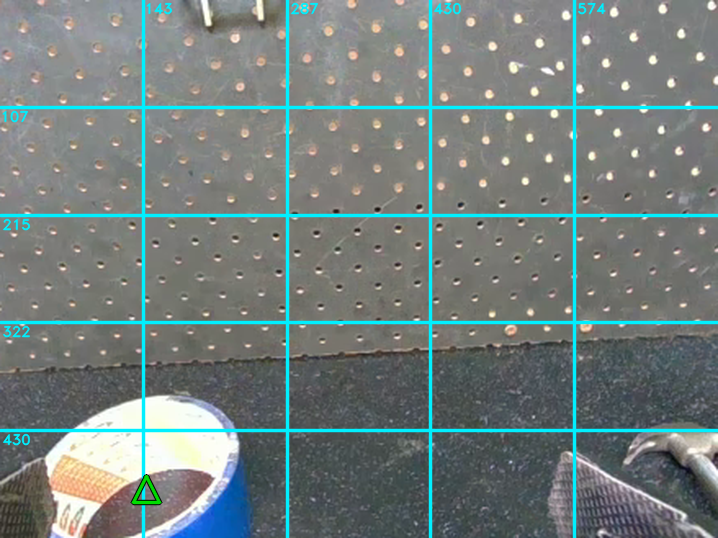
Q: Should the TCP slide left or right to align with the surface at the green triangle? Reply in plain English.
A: Left, judging by the image.
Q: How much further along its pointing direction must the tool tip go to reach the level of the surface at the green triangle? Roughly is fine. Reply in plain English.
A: 124 millimetres in the pointing direction.
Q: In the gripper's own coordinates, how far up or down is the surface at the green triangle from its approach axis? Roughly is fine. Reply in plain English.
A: That's 146 millimetres down, gripper frame.
